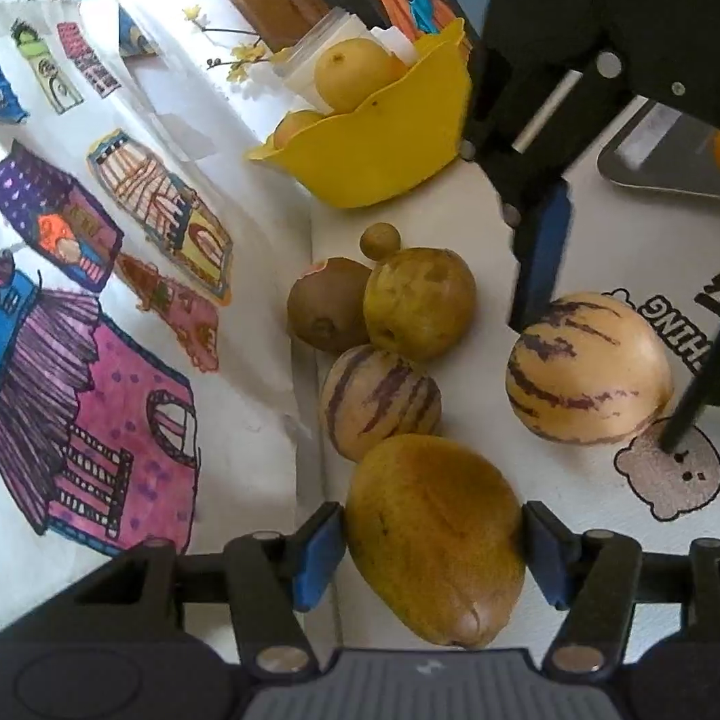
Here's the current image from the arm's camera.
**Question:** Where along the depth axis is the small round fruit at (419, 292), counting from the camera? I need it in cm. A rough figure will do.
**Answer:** 21 centimeters

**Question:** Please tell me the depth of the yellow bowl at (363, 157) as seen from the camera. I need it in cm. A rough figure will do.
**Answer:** 34 centimeters

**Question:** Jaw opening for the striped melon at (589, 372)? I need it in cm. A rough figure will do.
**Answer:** 5 centimeters

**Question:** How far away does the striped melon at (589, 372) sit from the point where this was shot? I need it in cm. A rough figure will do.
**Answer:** 14 centimeters

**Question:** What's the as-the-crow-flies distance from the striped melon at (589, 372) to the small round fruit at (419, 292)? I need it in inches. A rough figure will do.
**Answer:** 4 inches

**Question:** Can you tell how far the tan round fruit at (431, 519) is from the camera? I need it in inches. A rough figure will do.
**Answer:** 5 inches

